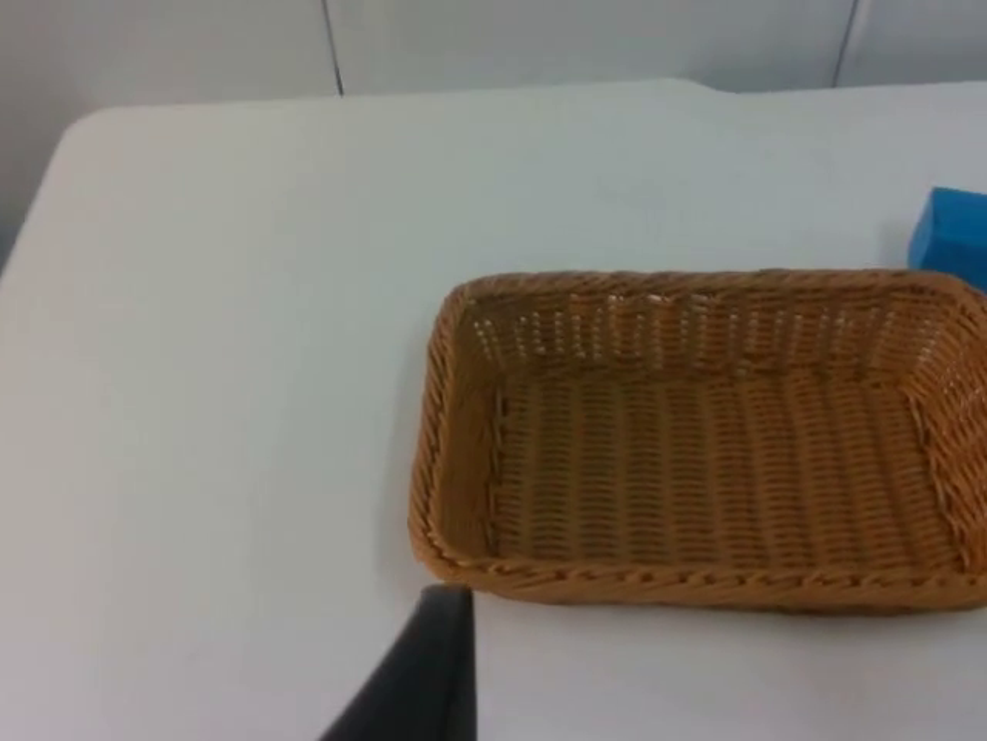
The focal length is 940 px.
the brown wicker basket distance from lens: 509 millimeters.
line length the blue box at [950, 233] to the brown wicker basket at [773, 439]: 170 millimeters.
